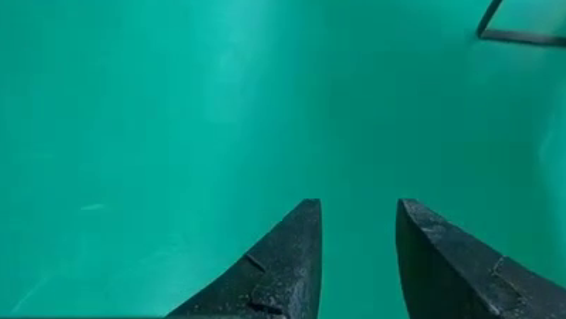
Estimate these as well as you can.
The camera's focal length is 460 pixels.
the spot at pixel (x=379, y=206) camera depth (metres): 0.322
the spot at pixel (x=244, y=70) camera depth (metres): 0.375
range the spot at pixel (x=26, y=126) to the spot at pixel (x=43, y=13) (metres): 0.111
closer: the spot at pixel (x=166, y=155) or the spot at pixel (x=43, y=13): spot at pixel (x=166, y=155)
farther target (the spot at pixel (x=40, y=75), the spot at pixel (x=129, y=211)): spot at pixel (x=40, y=75)
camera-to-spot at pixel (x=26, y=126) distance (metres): 0.342
